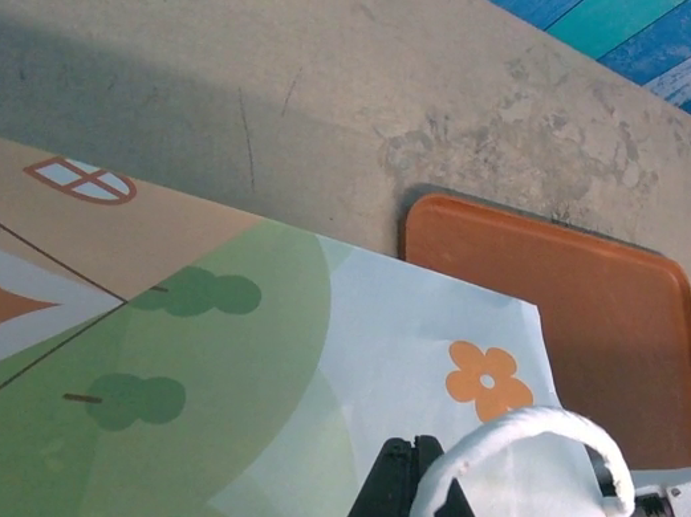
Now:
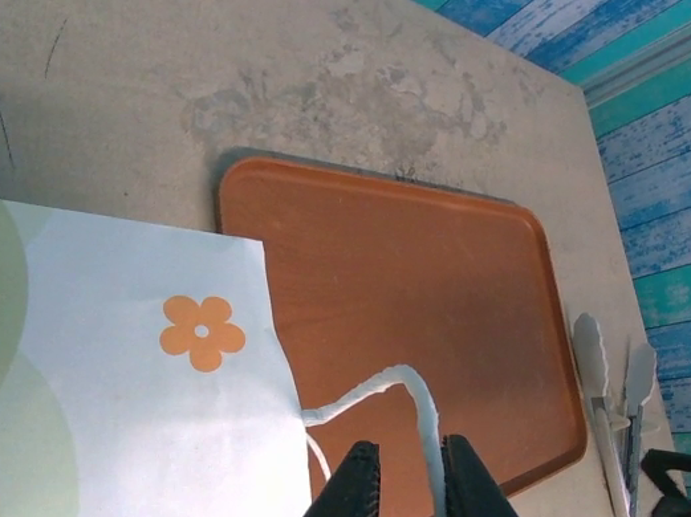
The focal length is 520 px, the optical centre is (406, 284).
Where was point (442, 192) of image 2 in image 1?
[594, 238]
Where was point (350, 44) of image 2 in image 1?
[520, 92]
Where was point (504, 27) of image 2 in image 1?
[663, 77]
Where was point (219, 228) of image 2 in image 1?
[404, 256]
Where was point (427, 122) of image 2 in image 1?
[584, 168]
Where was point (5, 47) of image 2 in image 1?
[258, 91]
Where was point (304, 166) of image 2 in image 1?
[475, 204]
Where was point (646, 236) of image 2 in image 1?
out of view
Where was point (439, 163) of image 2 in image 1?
[592, 209]
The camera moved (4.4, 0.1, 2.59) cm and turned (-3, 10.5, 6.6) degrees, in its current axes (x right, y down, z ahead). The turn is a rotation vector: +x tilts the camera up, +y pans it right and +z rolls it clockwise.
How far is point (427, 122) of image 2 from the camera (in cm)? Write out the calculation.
In image 1: (584, 168)
Lens distortion: small
Corrected for the turn = (584, 168) rotated by (3, -10.5, -6.6) degrees = (469, 131)
Disparity in x = 469 - 427 = 42 px
Pixels from centre = 469 - 406 = 63 px
Depth = (focal length * move right - pixels from centre * move ahead) / disparity = (520 * 4.4 - 63 * 2.59) / 42 = (2288 - 163.17) / 42 = 2124.83 / 42 = 50.6 cm
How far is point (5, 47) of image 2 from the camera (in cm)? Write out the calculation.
In image 1: (258, 91)
Lens distortion: small
Corrected for the turn = (258, 91) rotated by (3, -10.5, -6.6) degrees = (118, 69)
Disparity in x = 118 - 5 = 113 px
Pixels from centre = 118 - 406 = -288 px
Depth = (focal length * move right - pixels from centre * move ahead) / disparity = (520 * 4.4 - (-288) * 2.59) / 113 = (2288 - (-745.92)) / 113 = 3033.92 / 113 = 26.8 cm
